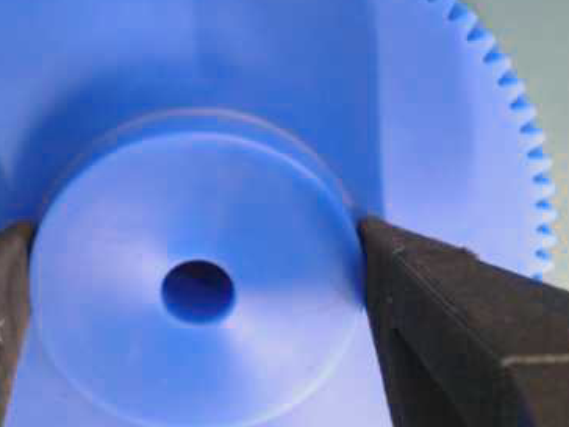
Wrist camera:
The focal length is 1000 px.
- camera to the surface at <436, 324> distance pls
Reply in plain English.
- 12.2 centimeters, roughly.
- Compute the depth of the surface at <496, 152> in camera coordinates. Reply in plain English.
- Its depth is about 17.1 centimeters.
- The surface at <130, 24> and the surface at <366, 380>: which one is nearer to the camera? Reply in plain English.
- The surface at <130, 24> sits closer.
